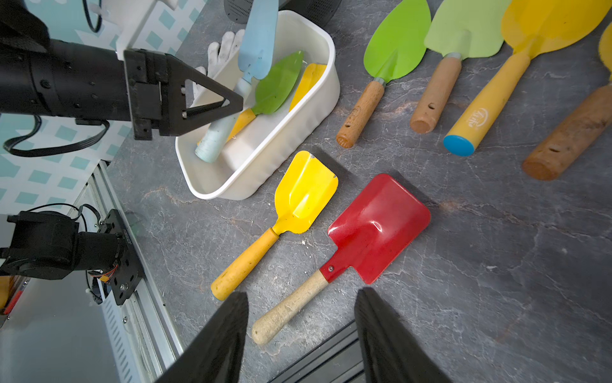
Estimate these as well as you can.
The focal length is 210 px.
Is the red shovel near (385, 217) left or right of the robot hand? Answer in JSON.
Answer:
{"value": "right"}
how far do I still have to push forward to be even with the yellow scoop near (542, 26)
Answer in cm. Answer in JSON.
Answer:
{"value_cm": 18.2}
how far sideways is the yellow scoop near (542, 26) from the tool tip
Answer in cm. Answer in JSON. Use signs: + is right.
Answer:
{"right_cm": 22.6}
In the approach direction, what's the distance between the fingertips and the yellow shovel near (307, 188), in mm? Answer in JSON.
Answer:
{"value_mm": 175}
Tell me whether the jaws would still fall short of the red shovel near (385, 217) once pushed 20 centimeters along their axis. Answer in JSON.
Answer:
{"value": false}
